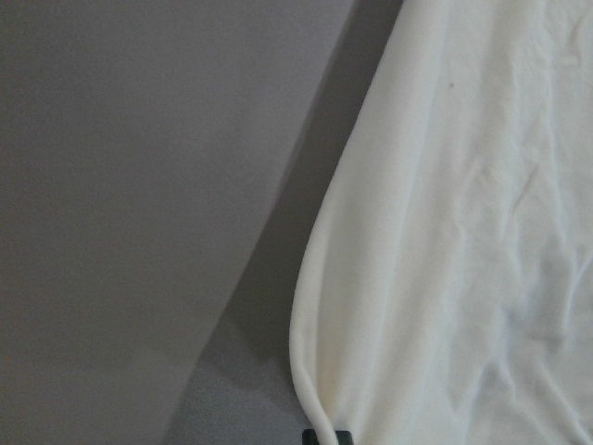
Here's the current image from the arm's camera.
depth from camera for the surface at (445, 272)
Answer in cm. 19.8 centimeters.
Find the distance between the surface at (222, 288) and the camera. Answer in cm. 16.4 centimeters.
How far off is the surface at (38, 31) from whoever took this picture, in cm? 12.9 centimeters.
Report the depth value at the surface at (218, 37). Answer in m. 0.148 meters.
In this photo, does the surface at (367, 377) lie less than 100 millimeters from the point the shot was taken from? No.
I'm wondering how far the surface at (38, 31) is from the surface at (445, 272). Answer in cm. 18.0 centimeters.
